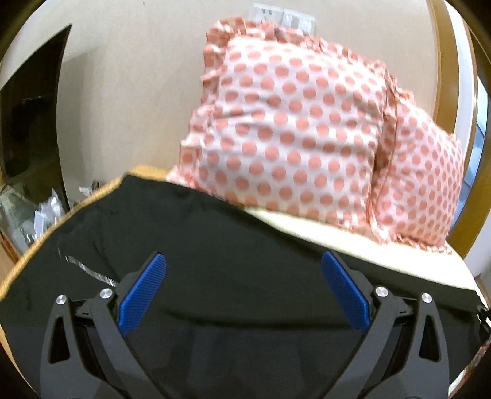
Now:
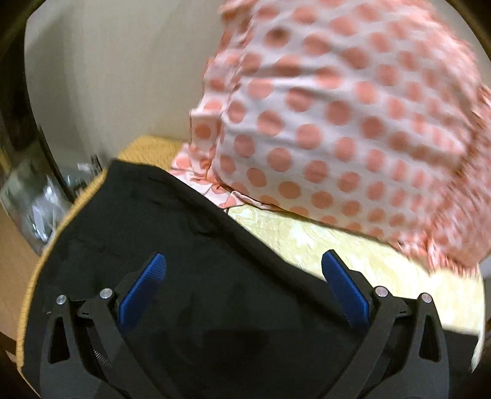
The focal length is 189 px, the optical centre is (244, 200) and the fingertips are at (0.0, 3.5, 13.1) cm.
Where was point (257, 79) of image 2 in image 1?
[222, 120]
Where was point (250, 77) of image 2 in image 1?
[218, 120]
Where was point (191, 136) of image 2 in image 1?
[180, 160]
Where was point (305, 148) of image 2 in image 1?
[255, 158]
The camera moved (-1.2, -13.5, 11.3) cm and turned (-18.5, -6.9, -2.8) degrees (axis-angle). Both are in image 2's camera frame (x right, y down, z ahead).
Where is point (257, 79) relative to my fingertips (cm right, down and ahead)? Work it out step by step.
Match in image 1: (222, 120)
Lens distortion: too large to triangulate
Estimated depth ≈ 17.7 cm
Right of the camera ≈ 1.5 cm
Down from the camera ≈ -13.3 cm
From the fingertips = (right, down, depth) - fingertips = (1.5, -13.3, 17.7) - (0.0, 3.5, 13.1) = (1.5, -16.8, 4.6) cm
Between the fingers? no
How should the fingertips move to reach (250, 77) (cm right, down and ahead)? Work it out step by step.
Match in image 1: (218, 120)
Lens distortion: too large to triangulate
Estimated depth ≈ 18.1 cm
Right of the camera ≈ 0.6 cm
Down from the camera ≈ -13.9 cm
From the fingertips = (right, down, depth) - fingertips = (0.6, -13.9, 18.1) - (0.0, 3.5, 13.1) = (0.6, -17.4, 5.0) cm
Between the fingers? no
